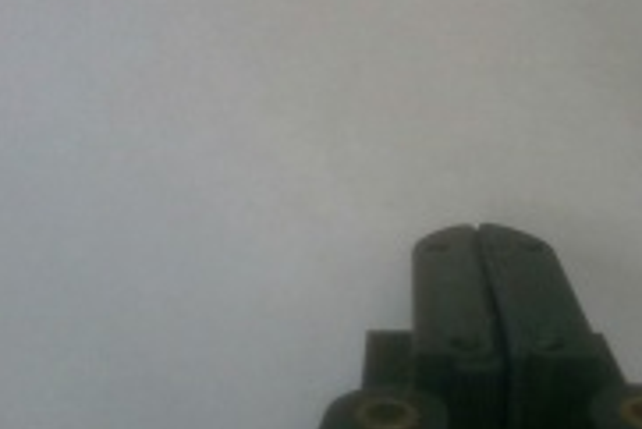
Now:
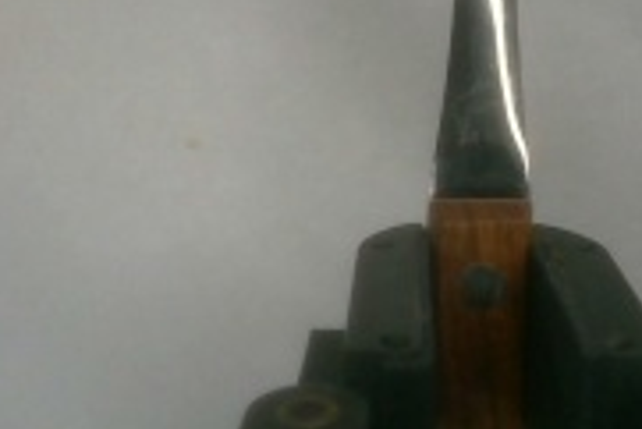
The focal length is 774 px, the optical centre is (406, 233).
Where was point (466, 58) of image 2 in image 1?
moved
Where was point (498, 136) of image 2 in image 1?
moved
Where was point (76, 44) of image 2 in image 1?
out of view
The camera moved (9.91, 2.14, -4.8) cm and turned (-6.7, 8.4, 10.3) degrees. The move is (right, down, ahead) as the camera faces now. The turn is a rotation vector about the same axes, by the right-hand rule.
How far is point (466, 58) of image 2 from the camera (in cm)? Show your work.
In image 1: it moved, so can't triangulate
Estimated depth: about 9.4 cm
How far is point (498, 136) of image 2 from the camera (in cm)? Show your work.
In image 1: it moved, so can't triangulate
Estimated depth: about 9.1 cm
